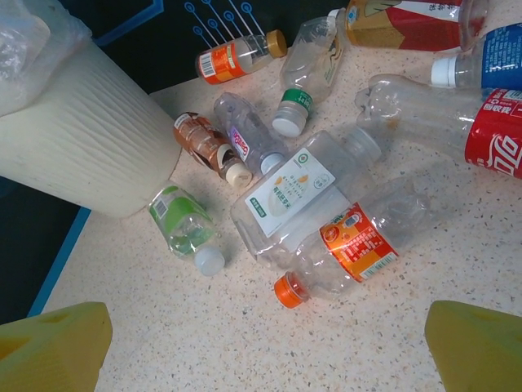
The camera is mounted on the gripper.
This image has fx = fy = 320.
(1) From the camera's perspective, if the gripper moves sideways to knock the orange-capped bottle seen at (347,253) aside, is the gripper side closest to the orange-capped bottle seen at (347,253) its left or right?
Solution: right
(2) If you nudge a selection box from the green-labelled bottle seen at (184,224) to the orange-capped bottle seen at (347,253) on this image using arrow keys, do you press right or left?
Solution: right
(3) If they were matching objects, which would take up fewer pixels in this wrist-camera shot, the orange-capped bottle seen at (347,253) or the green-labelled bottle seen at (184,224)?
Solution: the green-labelled bottle
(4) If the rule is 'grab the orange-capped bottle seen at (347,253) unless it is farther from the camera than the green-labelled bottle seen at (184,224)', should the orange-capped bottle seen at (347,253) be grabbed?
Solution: yes
